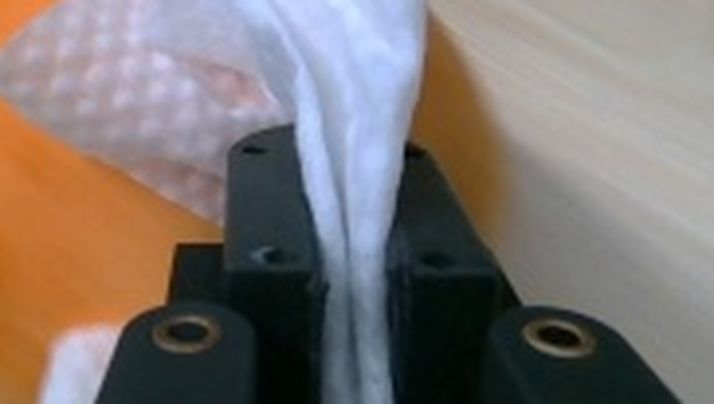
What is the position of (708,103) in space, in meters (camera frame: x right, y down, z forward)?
(0.079, -0.023, 0.205)

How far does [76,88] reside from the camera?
0.348 ft

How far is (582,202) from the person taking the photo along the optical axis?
19.7 centimetres

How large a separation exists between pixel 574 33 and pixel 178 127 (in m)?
0.147

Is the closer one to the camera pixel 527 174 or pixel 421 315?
pixel 421 315

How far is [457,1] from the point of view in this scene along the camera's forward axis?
0.243 m

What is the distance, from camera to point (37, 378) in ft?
0.351

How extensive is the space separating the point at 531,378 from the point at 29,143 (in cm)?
7.4

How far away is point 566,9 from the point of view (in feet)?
0.759

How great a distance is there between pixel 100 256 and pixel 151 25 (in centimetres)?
3.1

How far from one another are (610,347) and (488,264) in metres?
0.012

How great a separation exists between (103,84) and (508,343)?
6.3 cm

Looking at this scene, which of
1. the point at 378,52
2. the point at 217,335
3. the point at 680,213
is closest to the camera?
the point at 217,335

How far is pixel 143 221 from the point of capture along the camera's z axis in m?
0.107

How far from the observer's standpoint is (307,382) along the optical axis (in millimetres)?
77

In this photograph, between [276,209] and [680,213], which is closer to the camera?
[276,209]

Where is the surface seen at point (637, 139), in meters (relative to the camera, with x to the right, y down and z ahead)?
(0.063, -0.015, 0.204)

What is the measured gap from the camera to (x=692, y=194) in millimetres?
193

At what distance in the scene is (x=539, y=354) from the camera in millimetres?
69

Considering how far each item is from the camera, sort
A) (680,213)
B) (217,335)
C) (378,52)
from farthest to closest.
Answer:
1. (680,213)
2. (378,52)
3. (217,335)

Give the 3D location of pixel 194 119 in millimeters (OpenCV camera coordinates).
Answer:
(-21, -11, 107)
